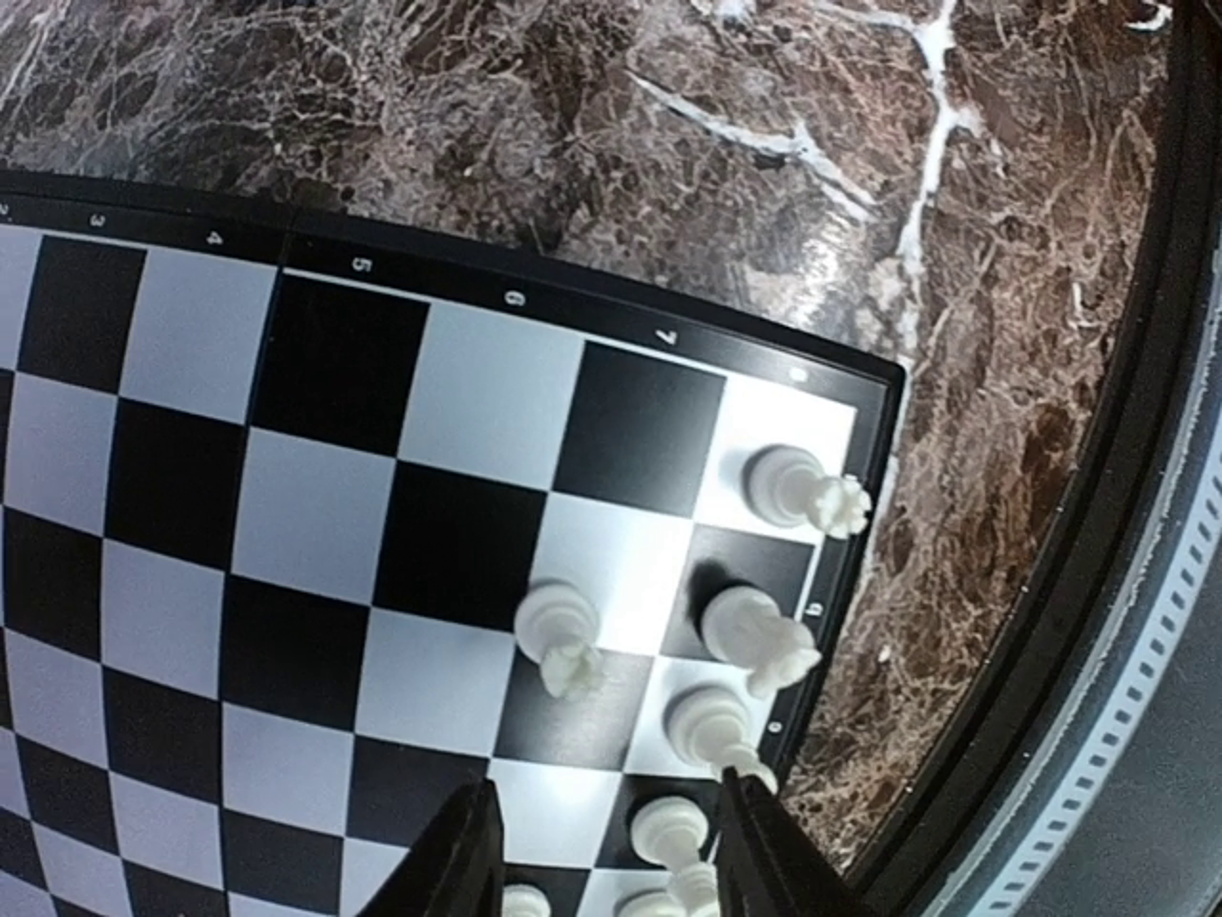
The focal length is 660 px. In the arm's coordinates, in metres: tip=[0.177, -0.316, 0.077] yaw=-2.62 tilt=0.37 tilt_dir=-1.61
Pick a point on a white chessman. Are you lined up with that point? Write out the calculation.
White chessman: pixel (558, 621)
Where the gripper would land: (566, 686)
Gap right in the image ≈ -0.001 m
Gap up in the image ≈ 0.018 m
Image right, in the arm's axes = (cos(yaw), sin(yaw)) = (cos(-2.62), sin(-2.62)) = (-0.867, -0.498)
Image up, in the arm's axes = (-sin(yaw), cos(yaw)) = (0.498, -0.867)
Move = gap right × image right + gap up × image up = -0.001 × (-0.867, -0.498) + 0.018 × (0.498, -0.867) = (0.010, -0.015) m
Target = tip + move = (0.177, -0.316) + (0.010, -0.015) = (0.187, -0.331) m
Length of the move = √(0.010² + (-0.015)²) = 0.018 m
Lined up (within 0.02 m)? 0.018 < 0.02, so yes
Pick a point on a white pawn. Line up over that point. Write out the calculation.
White pawn: pixel (749, 635)
Where the gripper would land: (566, 686)
Gap right in the image ≈ 0.036 m
Gap up in the image ≈ 0.015 m
Image right, in the arm's axes = (cos(yaw), sin(yaw)) = (cos(-2.62), sin(-2.62)) = (-0.867, -0.498)
Image up, in the arm's axes = (-sin(yaw), cos(yaw)) = (0.498, -0.867)
Move = gap right × image right + gap up × image up = 0.036 × (-0.867, -0.498) + 0.015 × (0.498, -0.867) = (-0.024, -0.031) m
Target = tip + move = (0.177, -0.316) + (-0.024, -0.031) = (0.153, -0.347) m
Length of the move = √((-0.024)² + (-0.031)²) = 0.039 m
Lined up before the move (within 0.02 m)? 0.039 ≥ 0.02, so no
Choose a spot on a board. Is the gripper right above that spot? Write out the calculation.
Board: pixel (308, 440)
Where the gripper would land: (566, 686)
Gap right in the image ≈ -0.050 m
Gap up in the image ≈ 0.057 m
Image right, in the arm's axes = (cos(yaw), sin(yaw)) = (cos(-2.62), sin(-2.62)) = (-0.867, -0.498)
Image up, in the arm's axes = (-sin(yaw), cos(yaw)) = (0.498, -0.867)
Move = gap right × image right + gap up × image up = -0.050 × (-0.867, -0.498) + 0.057 × (0.498, -0.867) = (0.072, -0.025) m
Target = tip + move = (0.177, -0.316) + (0.072, -0.025) = (0.249, -0.341) m
Length of the move = √(0.072² + (-0.025)²) = 0.076 m
Lined up (within 0.02 m)? 0.076 ≥ 0.02, so no
